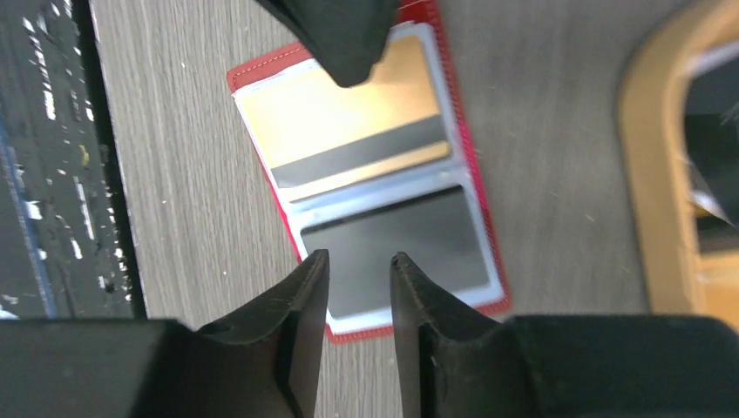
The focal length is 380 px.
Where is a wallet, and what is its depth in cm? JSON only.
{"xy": [365, 147], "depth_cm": 17.6}
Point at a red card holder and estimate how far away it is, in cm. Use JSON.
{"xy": [270, 64], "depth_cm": 17.9}
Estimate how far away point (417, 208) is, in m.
0.181
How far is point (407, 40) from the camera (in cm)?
15.9
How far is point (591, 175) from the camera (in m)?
0.174
